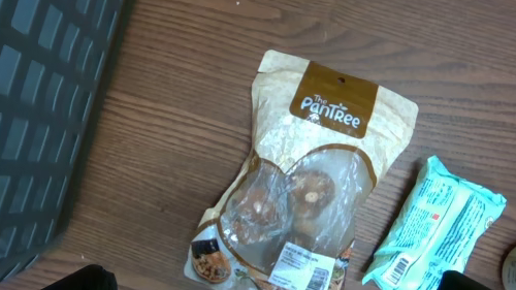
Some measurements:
To correct an aim that landed on the green packet seen at (451,208) when the white sticker seen at (302,270) was the target, which way in the image should it move, right or left? left
If a vertical crop line were drawn between the green packet seen at (451,208) and the white sticker seen at (302,270), which side, right or left, should you keep to retain the white sticker seen at (302,270)? left
Suppose a robot must pull the grey basket seen at (29,42), not push it, so it lines up with the image centre. Which side of the grey basket seen at (29,42) should the gripper hold, left or right? right
